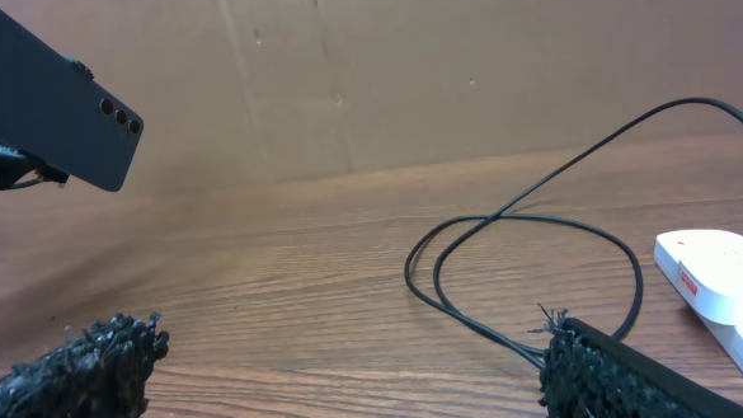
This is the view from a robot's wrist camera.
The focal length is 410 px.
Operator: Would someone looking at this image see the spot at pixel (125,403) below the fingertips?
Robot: Yes.
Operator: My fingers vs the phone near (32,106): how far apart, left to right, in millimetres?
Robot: 228 mm left, approximately.
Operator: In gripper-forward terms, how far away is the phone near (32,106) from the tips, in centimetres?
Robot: Roughly 21 cm ahead of the tips.
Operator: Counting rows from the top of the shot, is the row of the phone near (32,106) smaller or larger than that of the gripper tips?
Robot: The row number is smaller for the phone near (32,106).
